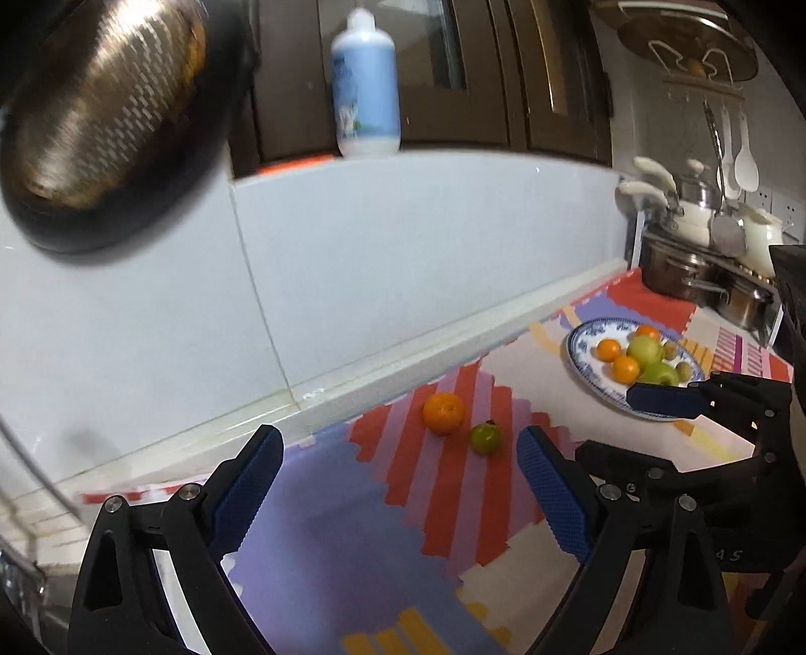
Is the width of the orange at (x=443, y=410) above 0.062 metres?
no
How far is it from the green fruit at (x=485, y=437) over to the orange at (x=443, y=410)? In m, please. No need to be exact.
~0.05 metres
Is it the green apple at (x=645, y=348) or the green fruit at (x=485, y=437) that's closer to the camera?
the green fruit
